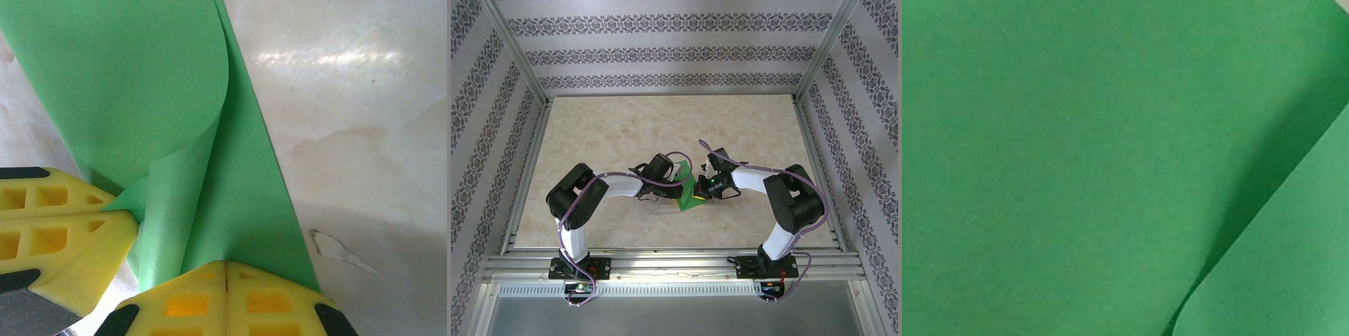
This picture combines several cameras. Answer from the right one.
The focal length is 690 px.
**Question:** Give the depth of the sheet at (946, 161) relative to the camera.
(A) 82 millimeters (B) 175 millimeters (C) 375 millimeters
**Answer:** A

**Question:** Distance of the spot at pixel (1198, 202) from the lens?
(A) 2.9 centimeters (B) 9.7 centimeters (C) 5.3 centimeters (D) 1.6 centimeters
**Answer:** B

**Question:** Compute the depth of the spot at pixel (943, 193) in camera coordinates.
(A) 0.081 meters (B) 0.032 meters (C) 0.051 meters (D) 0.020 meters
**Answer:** A

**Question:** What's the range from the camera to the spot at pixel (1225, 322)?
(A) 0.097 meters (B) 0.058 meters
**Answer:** A

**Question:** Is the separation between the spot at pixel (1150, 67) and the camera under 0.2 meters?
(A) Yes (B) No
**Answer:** A

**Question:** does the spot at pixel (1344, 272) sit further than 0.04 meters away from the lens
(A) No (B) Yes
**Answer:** B

